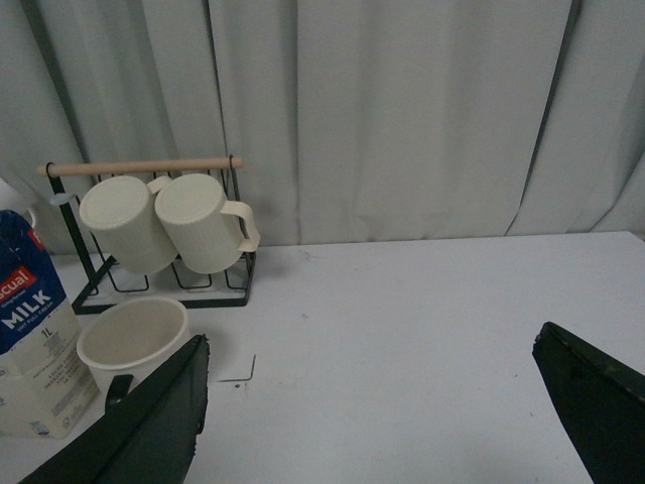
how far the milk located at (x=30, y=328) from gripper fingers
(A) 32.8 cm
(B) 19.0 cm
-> (A) 32.8 cm
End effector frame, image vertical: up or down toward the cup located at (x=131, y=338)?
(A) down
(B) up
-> (A) down
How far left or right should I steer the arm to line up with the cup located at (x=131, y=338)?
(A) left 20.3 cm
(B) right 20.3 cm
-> (A) left 20.3 cm
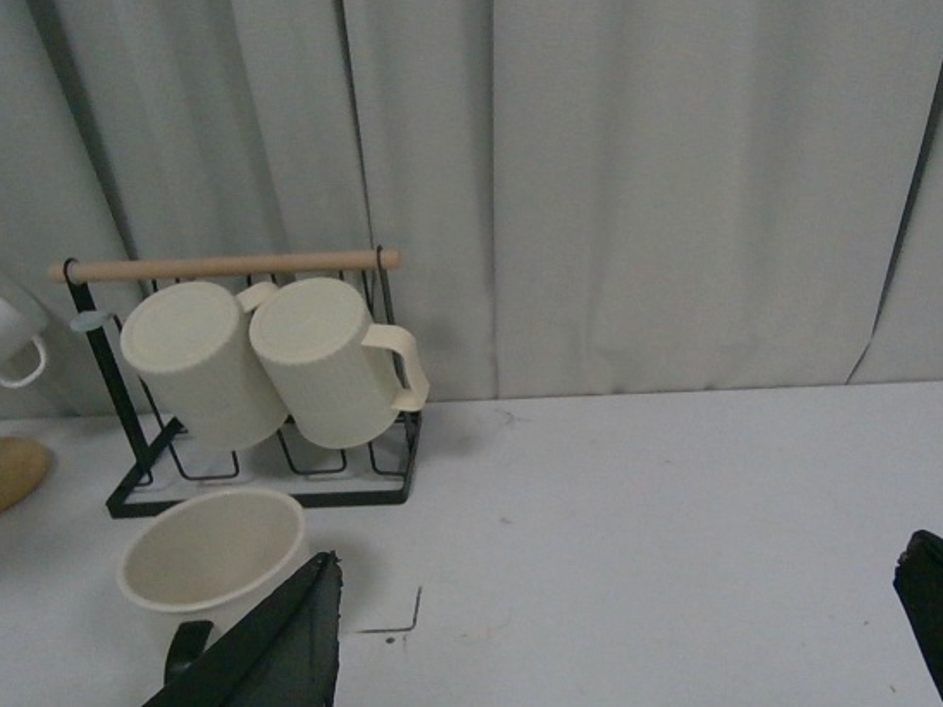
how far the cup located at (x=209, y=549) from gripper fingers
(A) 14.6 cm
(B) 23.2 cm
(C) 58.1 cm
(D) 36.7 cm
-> (D) 36.7 cm
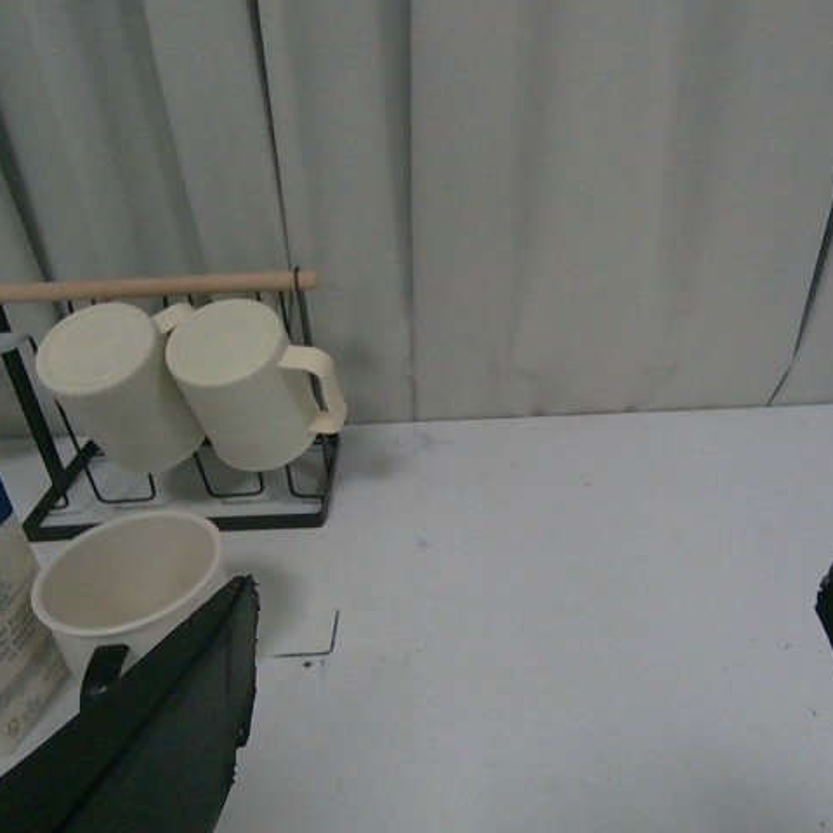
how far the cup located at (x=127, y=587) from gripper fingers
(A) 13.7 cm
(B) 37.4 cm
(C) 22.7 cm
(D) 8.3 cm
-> (B) 37.4 cm
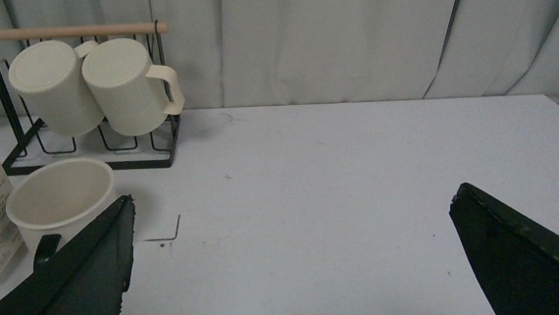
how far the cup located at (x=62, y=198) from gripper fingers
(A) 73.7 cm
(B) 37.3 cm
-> (B) 37.3 cm
